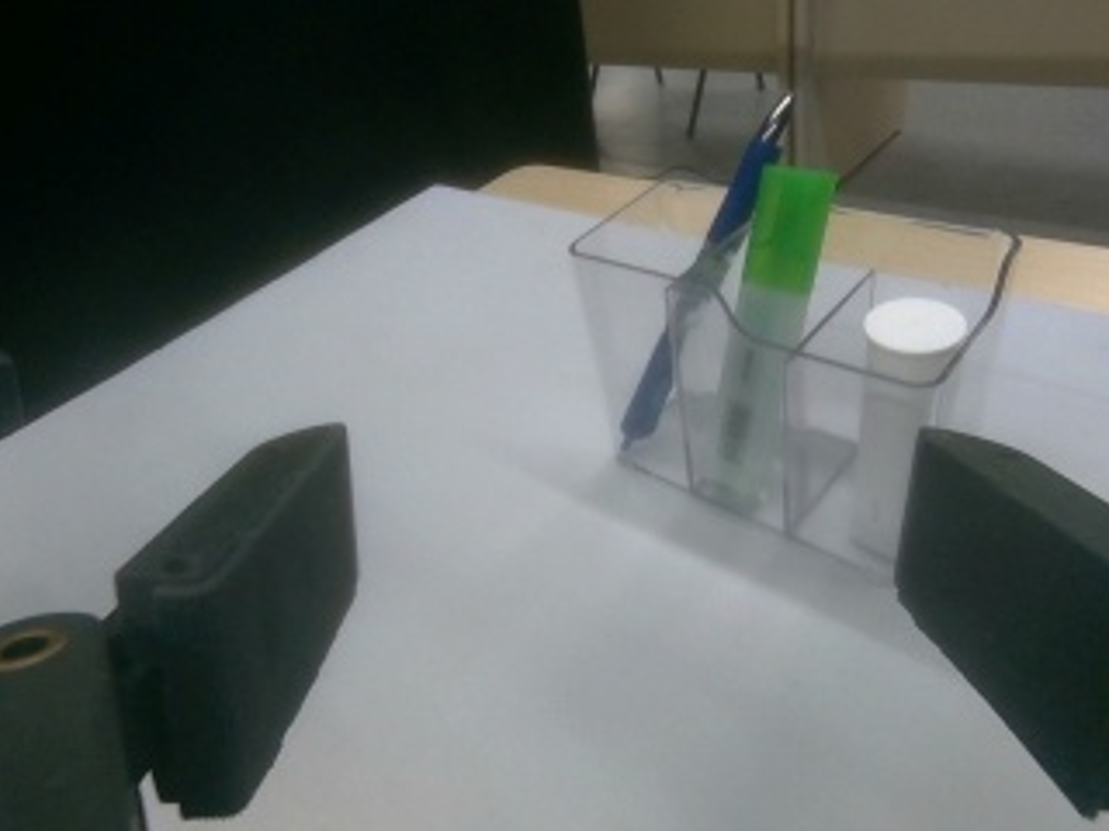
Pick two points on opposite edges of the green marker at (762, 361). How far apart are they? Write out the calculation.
Real size: about 12.2 cm
Opposite edges: (734, 508), (799, 172)
Size in the image = sqrt((799 - 734)^2 + (508 - 172)^2) = 342 px
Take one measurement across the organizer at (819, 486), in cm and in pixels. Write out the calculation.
Real size: about 12.2 cm
Opposite edges: (588, 305), (956, 407)
Size in the image = sqrt((956 - 588)^2 + (407 - 305)^2) = 382 px
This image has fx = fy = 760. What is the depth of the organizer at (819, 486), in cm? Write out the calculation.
Depth = focal length * real size / size in the image = 760 * 12.2 / 382 = 24.3 cm
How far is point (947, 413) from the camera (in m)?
0.212
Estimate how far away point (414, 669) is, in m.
0.264
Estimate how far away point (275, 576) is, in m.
0.071
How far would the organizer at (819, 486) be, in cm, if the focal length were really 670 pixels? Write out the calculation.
Depth = focal length * real size / size in the image = 670 * 12.2 / 382 = 21.4 cm
